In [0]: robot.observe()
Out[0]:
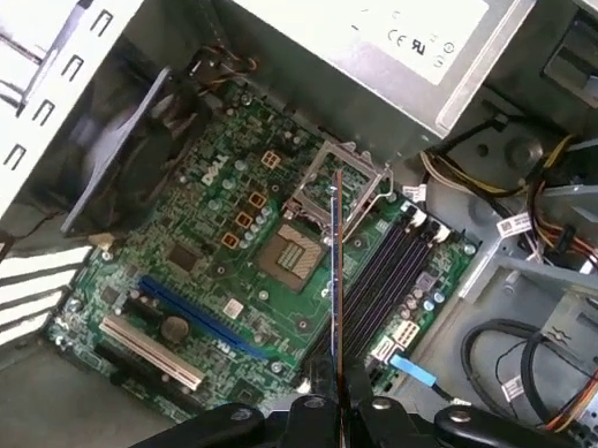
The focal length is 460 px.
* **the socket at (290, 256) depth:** 348 mm
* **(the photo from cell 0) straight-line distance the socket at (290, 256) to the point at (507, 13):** 213 mm
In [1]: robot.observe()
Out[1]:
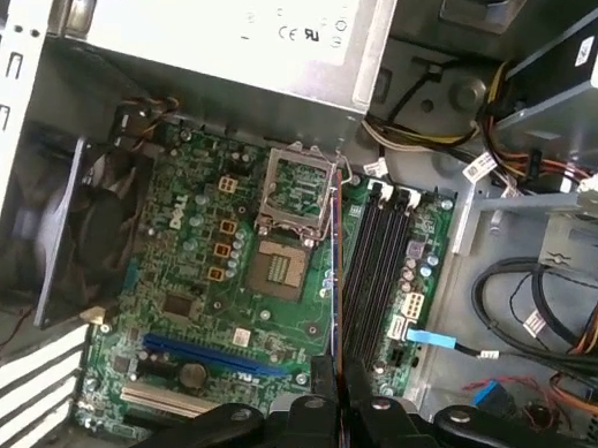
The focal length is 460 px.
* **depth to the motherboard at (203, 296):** 350 mm
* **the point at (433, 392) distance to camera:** 356 mm
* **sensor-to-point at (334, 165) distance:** 320 mm
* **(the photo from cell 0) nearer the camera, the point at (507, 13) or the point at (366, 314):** the point at (507, 13)
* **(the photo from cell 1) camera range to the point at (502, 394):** 310 mm
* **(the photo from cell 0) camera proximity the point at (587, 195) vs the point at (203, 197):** the point at (587, 195)
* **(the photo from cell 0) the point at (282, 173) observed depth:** 347 mm
